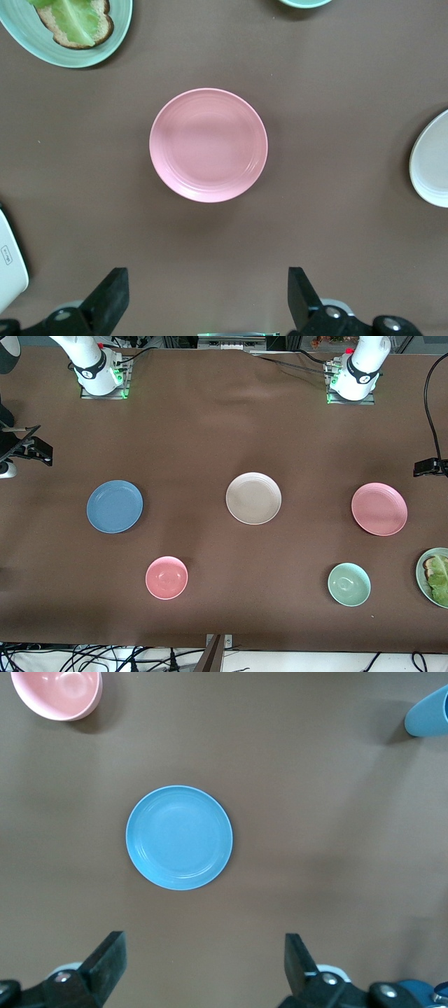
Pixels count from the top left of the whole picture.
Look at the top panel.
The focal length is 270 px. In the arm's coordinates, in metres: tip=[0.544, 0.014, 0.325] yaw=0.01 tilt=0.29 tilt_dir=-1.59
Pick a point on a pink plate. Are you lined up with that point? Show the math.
Pink plate: pixel (208, 145)
Where the gripper would land: (221, 136)
Offset right in the image ≈ -0.023 m
Offset up in the image ≈ -0.015 m
Image right, in the arm's axes = (cos(yaw), sin(yaw)) = (cos(0.01), sin(0.01)) = (1.000, 0.010)
Image up, in the arm's axes = (-sin(yaw), cos(yaw)) = (-0.010, 1.000)
Move = offset right · image right + offset up · image up = -0.023 · (1.000, 0.010) + (-0.015) · (-0.010, 1.000) = (-0.023, -0.015) m
Target = tip + move = (0.544, 0.014) + (-0.023, -0.015) = (0.521, -0.001) m
Distance to move = √((-0.023)² + (-0.015)²) = 0.027 m
Lined up (within 0.02 m)? 0.027 ≥ 0.02, so no
